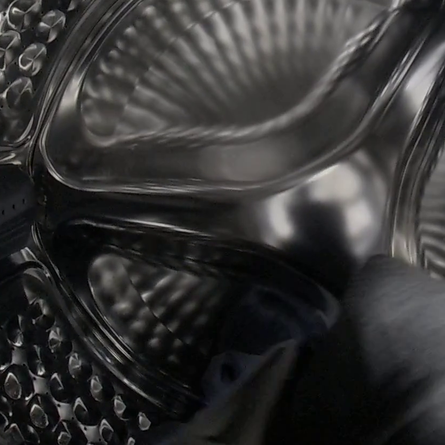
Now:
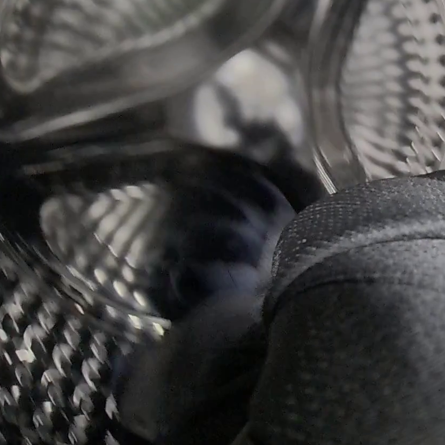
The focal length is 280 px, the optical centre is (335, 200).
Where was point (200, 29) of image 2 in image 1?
[288, 128]
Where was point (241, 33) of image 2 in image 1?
[332, 141]
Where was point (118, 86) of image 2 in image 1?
[194, 168]
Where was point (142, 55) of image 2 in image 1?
[224, 144]
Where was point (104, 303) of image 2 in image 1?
[135, 363]
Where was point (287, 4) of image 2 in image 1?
[377, 111]
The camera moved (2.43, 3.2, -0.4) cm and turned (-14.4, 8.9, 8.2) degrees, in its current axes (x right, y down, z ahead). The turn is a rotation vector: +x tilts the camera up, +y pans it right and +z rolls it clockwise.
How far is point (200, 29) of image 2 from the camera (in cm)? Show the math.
Match in image 1: (288, 128)
Lens distortion: too large to triangulate
Estimated depth ≈ 16.6 cm
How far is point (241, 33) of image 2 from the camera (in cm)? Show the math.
Match in image 1: (332, 141)
Lens distortion: too large to triangulate
Estimated depth ≈ 17.5 cm
